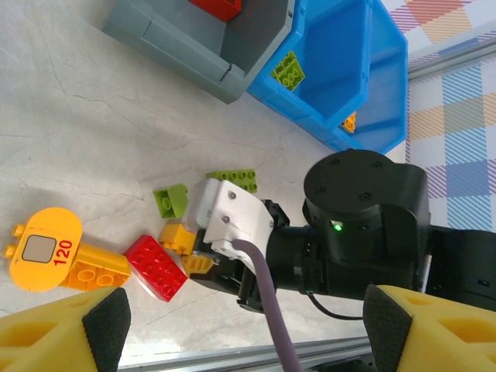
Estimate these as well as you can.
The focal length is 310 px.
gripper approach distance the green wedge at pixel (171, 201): 7.7in
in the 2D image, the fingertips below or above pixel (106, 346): above
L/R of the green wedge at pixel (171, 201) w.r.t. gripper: left
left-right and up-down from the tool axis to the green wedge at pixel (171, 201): left by 2.8in; down by 2.8in
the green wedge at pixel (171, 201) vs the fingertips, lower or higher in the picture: higher
